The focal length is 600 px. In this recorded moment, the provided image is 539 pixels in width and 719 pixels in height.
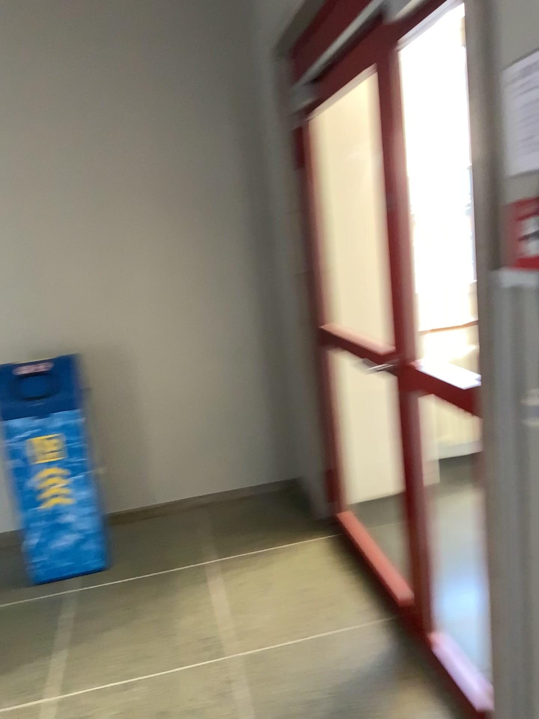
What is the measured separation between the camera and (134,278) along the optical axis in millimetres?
3346

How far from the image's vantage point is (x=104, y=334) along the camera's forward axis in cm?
337

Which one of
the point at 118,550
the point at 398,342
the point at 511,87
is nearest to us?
the point at 511,87

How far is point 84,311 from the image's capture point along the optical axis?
3324 millimetres

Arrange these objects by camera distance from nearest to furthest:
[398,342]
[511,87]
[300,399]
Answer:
[511,87]
[398,342]
[300,399]

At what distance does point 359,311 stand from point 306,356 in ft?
1.24

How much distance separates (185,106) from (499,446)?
2630 mm

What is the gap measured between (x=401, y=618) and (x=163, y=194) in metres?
2.41

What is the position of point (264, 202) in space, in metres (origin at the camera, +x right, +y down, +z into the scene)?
(-0.04, -0.89, 3.42)

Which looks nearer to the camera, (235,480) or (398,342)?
(398,342)

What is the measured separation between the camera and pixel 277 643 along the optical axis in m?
2.32

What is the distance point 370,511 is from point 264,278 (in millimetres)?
1452

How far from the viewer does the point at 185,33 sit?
317cm

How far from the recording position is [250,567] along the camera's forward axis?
9.45 ft

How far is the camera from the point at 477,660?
1.98 meters

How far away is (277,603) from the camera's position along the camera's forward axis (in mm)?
2564

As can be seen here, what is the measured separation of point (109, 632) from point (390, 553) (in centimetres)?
131

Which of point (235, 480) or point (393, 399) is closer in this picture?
point (393, 399)

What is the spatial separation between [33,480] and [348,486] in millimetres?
1601

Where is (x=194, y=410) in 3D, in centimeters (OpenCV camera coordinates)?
(-45, 31, 354)

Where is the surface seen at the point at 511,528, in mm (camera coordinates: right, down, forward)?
(548, 389, 1367)

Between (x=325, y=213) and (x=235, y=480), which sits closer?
(x=325, y=213)

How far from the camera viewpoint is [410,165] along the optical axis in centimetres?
219
